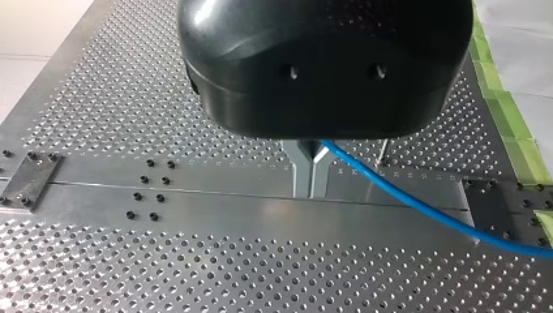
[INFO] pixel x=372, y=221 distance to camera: 52.2 cm
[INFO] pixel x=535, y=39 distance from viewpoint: 83.8 cm
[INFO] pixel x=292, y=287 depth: 46.0 cm
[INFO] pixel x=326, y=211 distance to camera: 52.9 cm
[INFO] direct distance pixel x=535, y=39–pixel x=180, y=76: 73.7 cm
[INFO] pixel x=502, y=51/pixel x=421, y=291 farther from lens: pixel x=502, y=51
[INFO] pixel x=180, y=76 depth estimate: 71.3 cm
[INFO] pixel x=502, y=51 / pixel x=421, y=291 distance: 57.1 cm
